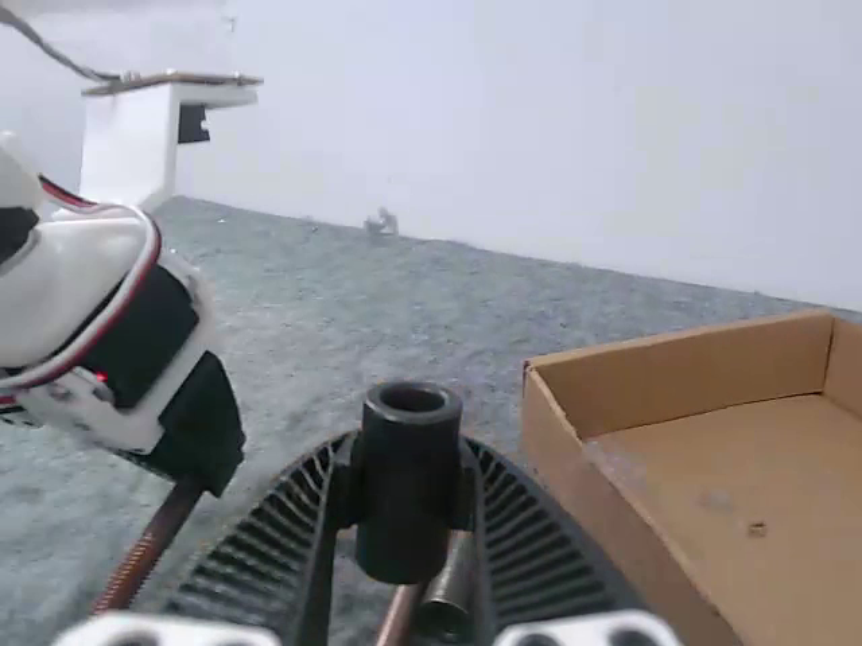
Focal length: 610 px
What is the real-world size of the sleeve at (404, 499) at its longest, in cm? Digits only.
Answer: 3.7
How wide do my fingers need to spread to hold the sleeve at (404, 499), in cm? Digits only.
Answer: 1.9
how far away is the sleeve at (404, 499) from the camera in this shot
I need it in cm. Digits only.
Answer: 10.8
